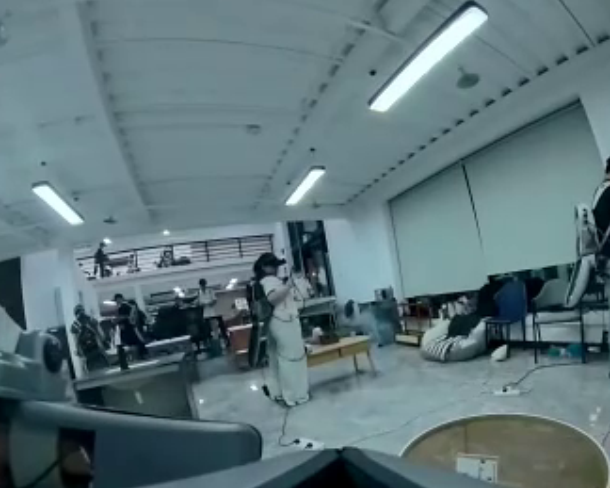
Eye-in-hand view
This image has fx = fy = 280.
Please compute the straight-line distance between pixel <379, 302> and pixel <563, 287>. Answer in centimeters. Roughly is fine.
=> The distance is about 282 centimeters.
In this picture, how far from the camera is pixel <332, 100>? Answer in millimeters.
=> I'd say 2578 millimeters.
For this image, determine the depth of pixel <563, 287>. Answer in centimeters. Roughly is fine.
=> The camera is 209 centimeters from pixel <563, 287>.
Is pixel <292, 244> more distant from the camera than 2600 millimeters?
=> yes
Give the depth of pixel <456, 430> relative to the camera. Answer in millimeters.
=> 762 millimeters.
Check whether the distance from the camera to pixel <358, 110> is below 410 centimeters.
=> yes
